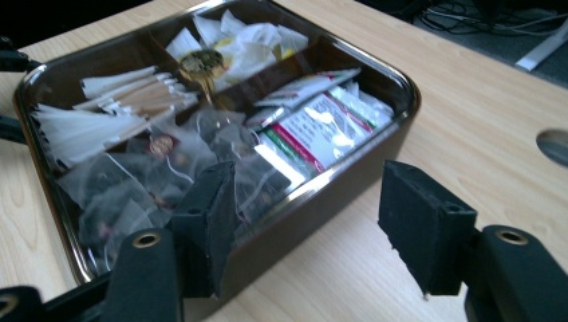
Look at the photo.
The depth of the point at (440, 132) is 0.277 m.
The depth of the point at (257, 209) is 0.175 m.
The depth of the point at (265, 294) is 0.195 m.
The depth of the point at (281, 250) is 0.195 m.
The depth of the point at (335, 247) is 0.212 m.
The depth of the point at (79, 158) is 0.202 m.
